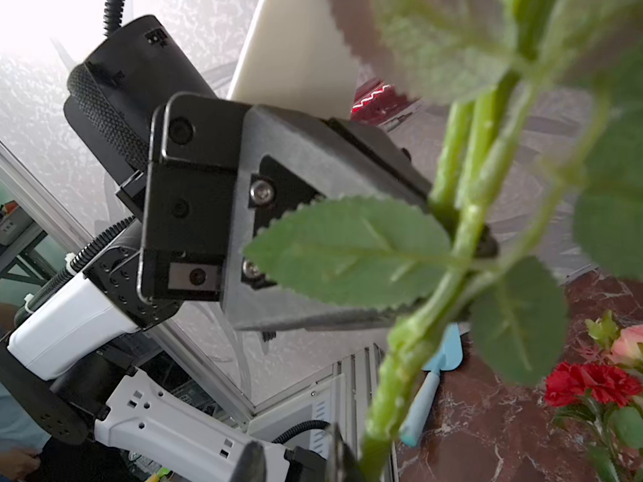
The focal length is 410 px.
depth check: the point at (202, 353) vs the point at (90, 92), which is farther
point at (202, 353)
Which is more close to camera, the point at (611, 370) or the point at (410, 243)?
point at (410, 243)
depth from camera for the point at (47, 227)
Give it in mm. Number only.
654
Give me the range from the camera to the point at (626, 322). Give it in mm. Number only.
507
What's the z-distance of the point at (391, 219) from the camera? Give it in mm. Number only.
69
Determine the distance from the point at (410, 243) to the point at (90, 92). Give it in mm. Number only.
181
